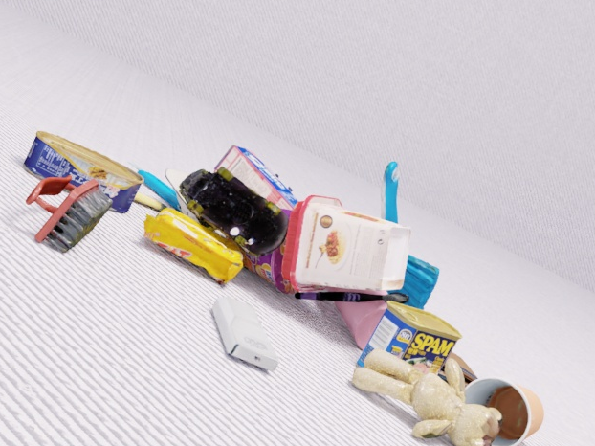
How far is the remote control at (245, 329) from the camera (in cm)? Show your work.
Edges: (226, 297), (265, 371)
Real size parallel to the image plane ~ 8.4 cm
Apparent size = sqrt((265 - 226)**2 + (371 - 297)**2) = 84 px
Focal length ~ 880 px
Distance from the camera = focal length * real size / apparent size = 880 * 8.4 / 84 = 88.0 cm
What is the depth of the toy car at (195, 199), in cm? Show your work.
Edges: (207, 170), (206, 227)
Real size parallel to the image plane ~ 7.4 cm
Apparent size = sqrt((207 - 206)**2 + (227 - 170)**2) = 57 px
Distance from the camera = focal length * real size / apparent size = 880 * 7.4 / 57 = 114.2 cm
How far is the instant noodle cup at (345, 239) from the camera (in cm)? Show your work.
Edges: (283, 247), (408, 247)
Real size parallel to the image plane ~ 15.0 cm
Apparent size = 408 - 283 = 125 px
Distance from the camera = focal length * real size / apparent size = 880 * 15.0 / 125 = 105.6 cm
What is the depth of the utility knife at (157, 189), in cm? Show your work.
Edges: (133, 166), (180, 206)
Real size parallel to the image plane ~ 9.4 cm
Apparent size = sqrt((180 - 133)**2 + (206 - 166)**2) = 62 px
Distance from the camera = focal length * real size / apparent size = 880 * 9.4 / 62 = 133.4 cm
